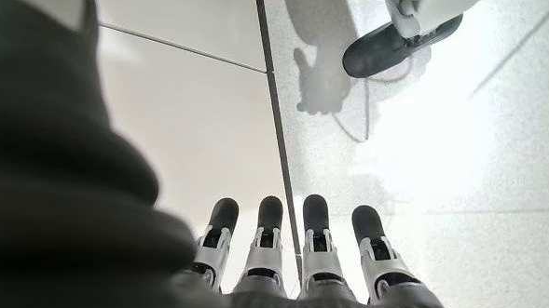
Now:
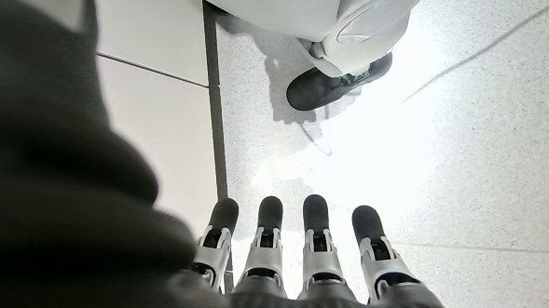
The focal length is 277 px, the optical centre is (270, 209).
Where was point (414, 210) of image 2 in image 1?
[499, 174]
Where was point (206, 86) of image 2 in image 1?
[264, 71]
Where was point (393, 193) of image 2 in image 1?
[473, 157]
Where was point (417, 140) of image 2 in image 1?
[497, 95]
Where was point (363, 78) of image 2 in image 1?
[428, 38]
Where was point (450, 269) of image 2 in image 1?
[547, 237]
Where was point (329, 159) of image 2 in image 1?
[395, 130]
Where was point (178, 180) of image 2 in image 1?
[248, 164]
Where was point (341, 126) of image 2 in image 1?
[406, 92]
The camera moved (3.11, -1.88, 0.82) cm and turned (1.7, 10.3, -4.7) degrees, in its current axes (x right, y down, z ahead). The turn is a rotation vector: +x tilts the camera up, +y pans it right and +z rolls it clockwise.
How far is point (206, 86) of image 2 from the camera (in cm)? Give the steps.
Same point in image 1: (264, 71)
Lens distortion: small
Corrected for the turn = (264, 71) rotated by (-1.7, -10.3, 4.7) degrees = (225, 77)
Shift in x = 225 - 206 = 19 px
Pixels from centre = 225 - 270 = -45 px
Depth = (focal length · move right - pixels from centre · move ahead) / shift = (277 · 3.11 - (-45) · 0.82) / 19 = (861.47 - (-36.9)) / 19 = 898.37 / 19 = 47.3 cm
